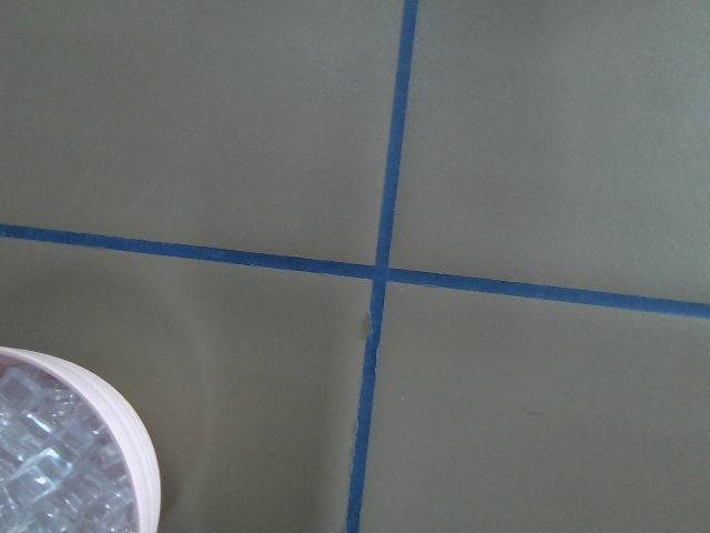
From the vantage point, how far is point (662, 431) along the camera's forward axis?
357 mm

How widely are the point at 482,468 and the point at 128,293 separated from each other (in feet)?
0.944

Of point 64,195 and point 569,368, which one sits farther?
point 64,195

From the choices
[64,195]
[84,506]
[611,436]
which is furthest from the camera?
[64,195]

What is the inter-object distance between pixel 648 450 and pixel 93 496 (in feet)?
1.208

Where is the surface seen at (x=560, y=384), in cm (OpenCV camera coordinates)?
(14.5, 8.5, 36.3)

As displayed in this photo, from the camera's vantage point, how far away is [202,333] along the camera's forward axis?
1.244 feet

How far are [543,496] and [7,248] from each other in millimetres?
436

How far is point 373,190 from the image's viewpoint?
1.238 ft

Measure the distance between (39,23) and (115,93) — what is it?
0.087 m

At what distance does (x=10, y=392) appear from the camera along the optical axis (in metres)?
0.322

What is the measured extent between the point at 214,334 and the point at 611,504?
306mm

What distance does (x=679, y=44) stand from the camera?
370 millimetres

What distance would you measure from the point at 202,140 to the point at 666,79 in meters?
0.342

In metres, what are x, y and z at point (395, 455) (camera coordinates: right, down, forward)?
(0.028, 0.136, 0.367)

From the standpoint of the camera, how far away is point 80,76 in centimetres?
39.5

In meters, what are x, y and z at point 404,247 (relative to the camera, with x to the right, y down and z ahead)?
(0.035, -0.013, 0.374)

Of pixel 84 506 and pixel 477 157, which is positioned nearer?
pixel 84 506

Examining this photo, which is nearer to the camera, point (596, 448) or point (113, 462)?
point (113, 462)

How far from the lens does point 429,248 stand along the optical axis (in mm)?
373

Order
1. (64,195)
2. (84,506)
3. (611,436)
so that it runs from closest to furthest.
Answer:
(84,506) → (611,436) → (64,195)

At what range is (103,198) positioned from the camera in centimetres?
38.9

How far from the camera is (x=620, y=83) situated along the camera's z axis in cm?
37.0
